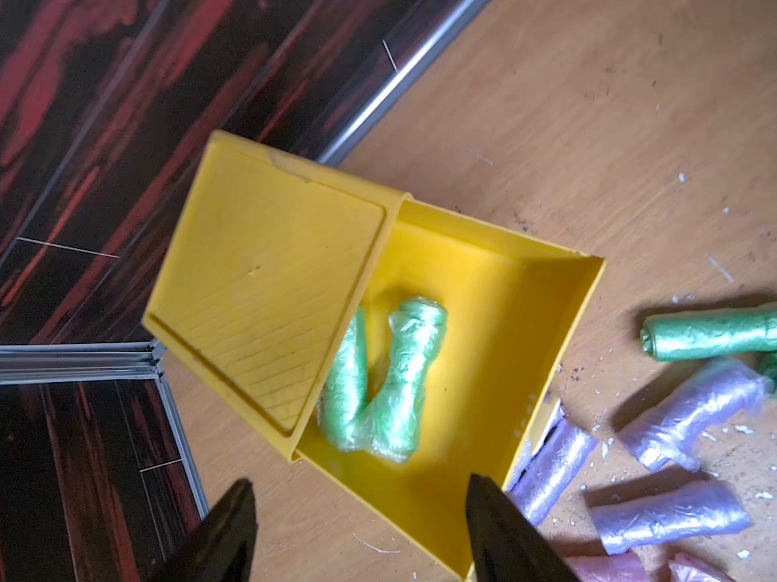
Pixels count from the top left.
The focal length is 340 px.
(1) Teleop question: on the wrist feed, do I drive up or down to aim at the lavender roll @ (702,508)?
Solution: Go down.
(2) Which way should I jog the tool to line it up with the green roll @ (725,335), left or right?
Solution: From what I can see, right.
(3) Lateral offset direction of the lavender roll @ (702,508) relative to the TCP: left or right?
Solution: Right, I think.
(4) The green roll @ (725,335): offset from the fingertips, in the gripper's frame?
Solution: Go 31.0 cm right, 6.1 cm down and 17.7 cm forward.
